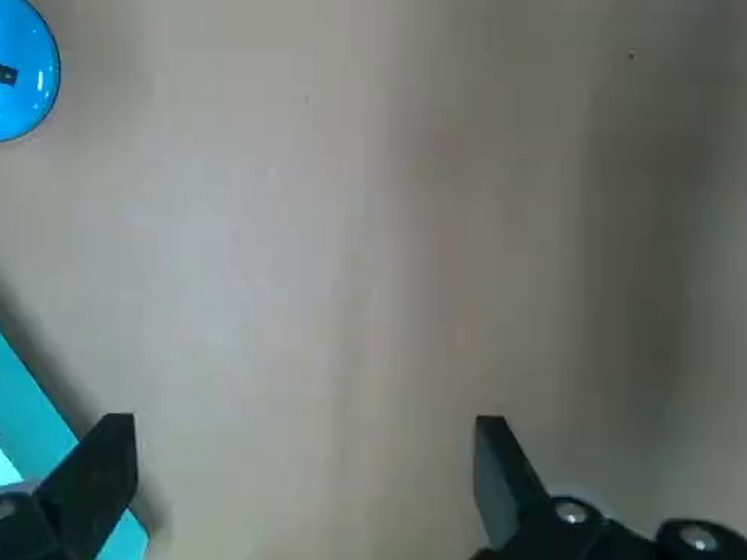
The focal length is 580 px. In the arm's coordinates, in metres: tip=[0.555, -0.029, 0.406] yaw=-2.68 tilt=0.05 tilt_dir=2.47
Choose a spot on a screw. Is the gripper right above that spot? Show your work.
Screw: pixel (693, 535)
Going straight down, the gripper lands at: (329, 215)
Error right in the image ≈ 0.063 m
Error up in the image ≈ 0.015 m (as if seen from straight overhead; perspective puts the point's pixel below the landing spot)
Image right, in the arm's axes = (cos(yaw), sin(yaw)) = (cos(-2.68), sin(-2.68)) = (-0.895, -0.445)
Image up, in the arm's axes = (-sin(yaw), cos(yaw)) = (0.445, -0.895)
Move = error right · image right + error up · image up = 0.063 · (-0.895, -0.445) + 0.015 · (0.445, -0.895) = (-0.050, -0.041) m
Target = tip + move = (0.555, -0.029) + (-0.050, -0.041) = (0.505, -0.070) m
Length of the move = √((-0.050)² + (-0.041)²) = 0.065 m
Lined up (within 0.02 m)? 0.065 ≥ 0.02, so no
